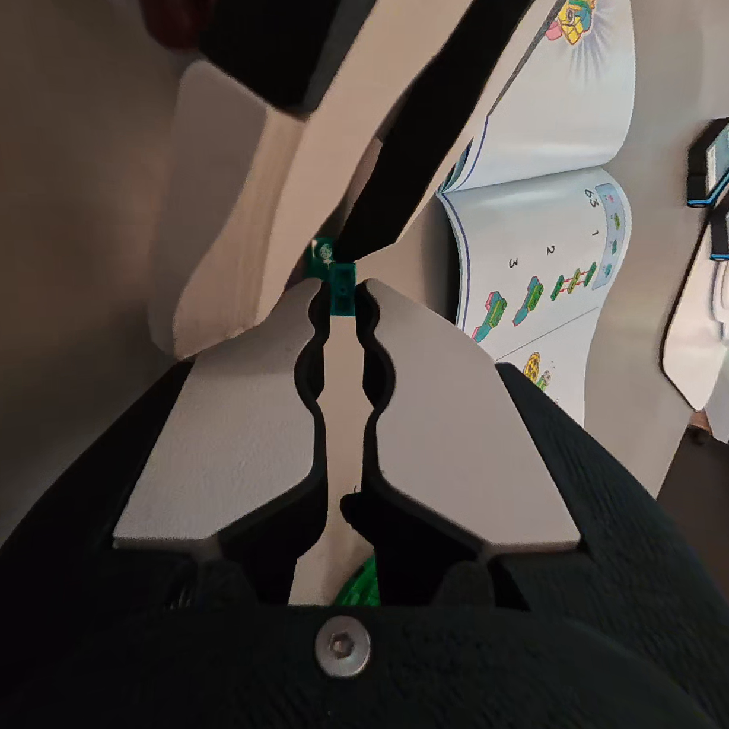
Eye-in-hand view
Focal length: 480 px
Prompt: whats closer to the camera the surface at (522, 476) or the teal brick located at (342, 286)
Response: surface at (522, 476)

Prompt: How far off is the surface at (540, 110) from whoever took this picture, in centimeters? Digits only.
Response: 17.4

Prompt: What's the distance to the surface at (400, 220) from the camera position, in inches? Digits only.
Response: 5.0

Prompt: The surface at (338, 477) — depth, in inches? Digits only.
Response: 7.0

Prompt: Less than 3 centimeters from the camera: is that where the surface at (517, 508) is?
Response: No

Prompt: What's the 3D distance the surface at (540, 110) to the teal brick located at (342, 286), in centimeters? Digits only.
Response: 11.2

